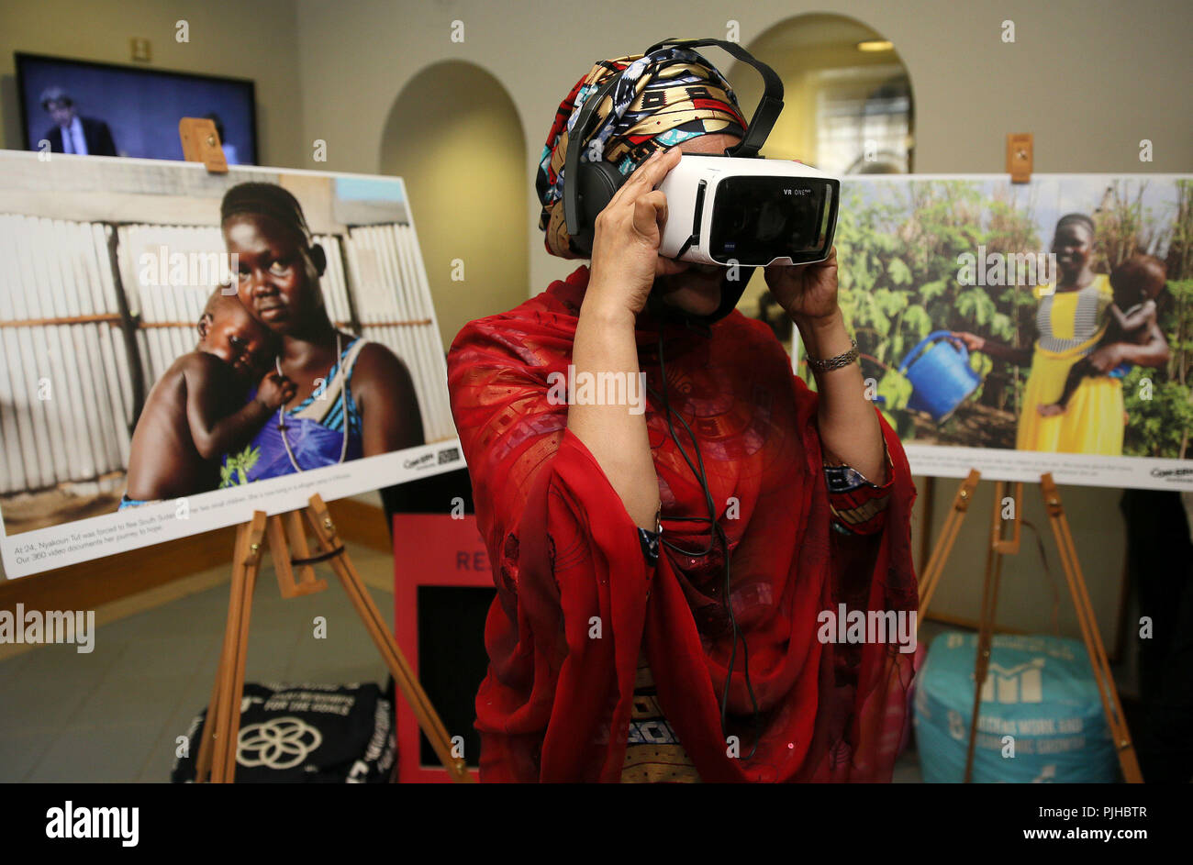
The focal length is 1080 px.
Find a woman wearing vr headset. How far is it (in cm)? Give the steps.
Location: (675, 491)
Endpoints: (616, 60), (723, 777)
Span in pixels = √((723 − 616)² + (777 − 60)²) = 725 px
True span ≈ 76.4 cm
Distance from the camera = focal length × true span ÷ span in pixels = 1080 × 76.4 ÷ 725 = 113.8 cm
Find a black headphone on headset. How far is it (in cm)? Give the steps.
Location: (608, 178)
Endpoints: (563, 197), (771, 68)
Span in pixels = √((771 − 563)² + (197 − 68)²) = 245 px
True span ≈ 25.2 cm
Distance from the camera = focal length × true span ÷ span in pixels = 1080 × 25.2 ÷ 245 = 111.1 cm
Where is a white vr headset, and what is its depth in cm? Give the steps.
Location: (719, 193)
Endpoints: (565, 163), (835, 211)
Span in pixels = √((835 − 565)² + (211 − 163)²) = 274 px
True span ≈ 26.9 cm
Distance from the camera = focal length × true span ÷ span in pixels = 1080 × 26.9 ÷ 274 = 106.0 cm
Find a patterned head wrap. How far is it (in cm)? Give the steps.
Location: (635, 123)
Endpoints: (540, 193), (711, 66)
Span in pixels = √((711 − 540)² + (193 − 66)²) = 213 px
True span ≈ 21.6 cm
Distance from the camera = focal length × true span ÷ span in pixels = 1080 × 21.6 ÷ 213 = 109.5 cm
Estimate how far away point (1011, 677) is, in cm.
202.7
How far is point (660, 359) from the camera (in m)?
1.159
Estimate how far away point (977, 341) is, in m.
1.843
